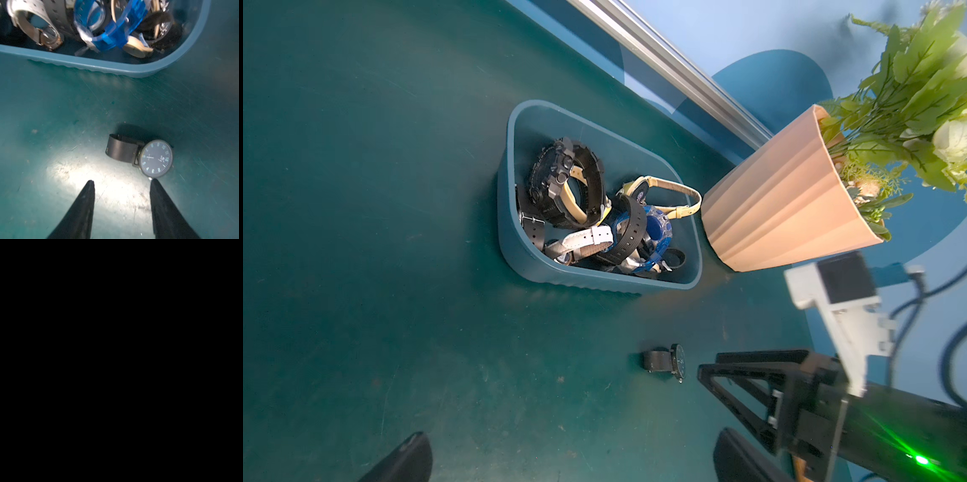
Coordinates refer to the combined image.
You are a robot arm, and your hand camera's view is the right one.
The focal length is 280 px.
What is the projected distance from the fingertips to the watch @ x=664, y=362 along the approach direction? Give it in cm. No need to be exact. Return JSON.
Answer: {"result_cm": 17}
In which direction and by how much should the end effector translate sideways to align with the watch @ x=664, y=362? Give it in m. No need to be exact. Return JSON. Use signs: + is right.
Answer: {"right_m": 0.10}
